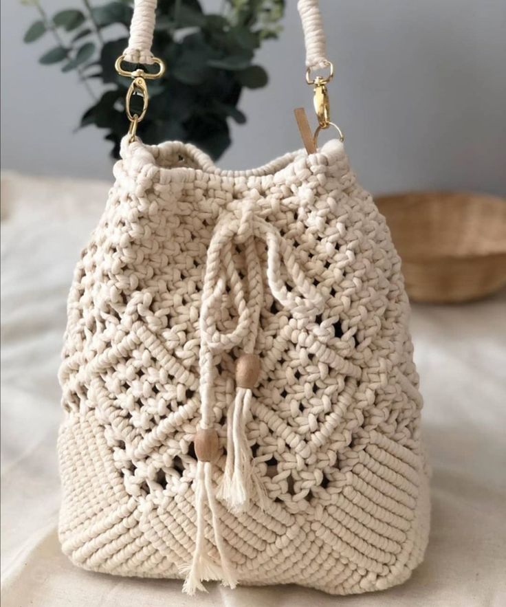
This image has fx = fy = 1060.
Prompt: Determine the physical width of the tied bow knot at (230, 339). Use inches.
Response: 3 in.

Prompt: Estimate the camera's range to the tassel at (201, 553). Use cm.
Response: 67 cm.

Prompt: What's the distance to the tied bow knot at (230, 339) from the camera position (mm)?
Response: 654 mm.

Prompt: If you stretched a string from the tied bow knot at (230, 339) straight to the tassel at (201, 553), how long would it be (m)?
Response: 0.14 m.

